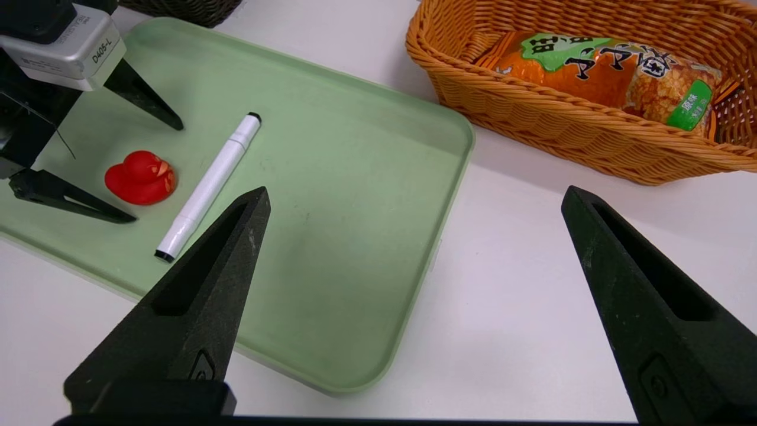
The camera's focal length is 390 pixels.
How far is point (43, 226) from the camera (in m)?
0.310
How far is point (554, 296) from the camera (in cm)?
30.0
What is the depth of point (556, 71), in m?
0.328
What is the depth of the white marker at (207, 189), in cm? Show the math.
Physical span ≈ 14.9 cm
Opposite edges: (162, 258), (257, 115)
Span in pixels = √((257 - 162)² + (258 - 115)²) = 172 px
Depth = focal length × physical span / span in pixels = 390 × 14.9 / 172 = 33.8 cm
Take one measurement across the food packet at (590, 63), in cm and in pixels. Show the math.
Physical span ≈ 20.1 cm
Opposite edges: (502, 36), (714, 103)
Span in pixels = √((714 - 502)² + (103 - 36)²) = 222 px
